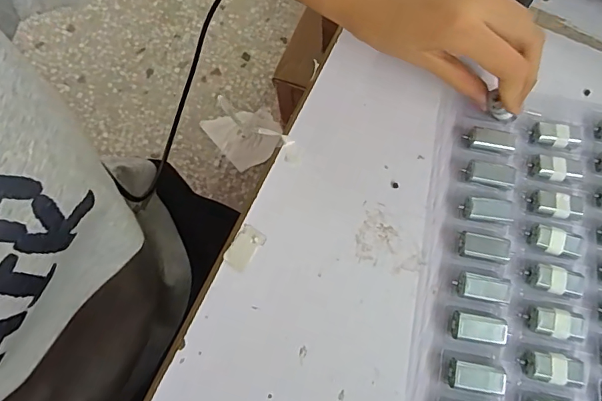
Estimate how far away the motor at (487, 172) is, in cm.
28.1
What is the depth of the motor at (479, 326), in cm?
24.8
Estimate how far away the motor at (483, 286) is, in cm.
25.6
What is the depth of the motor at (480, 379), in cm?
23.9
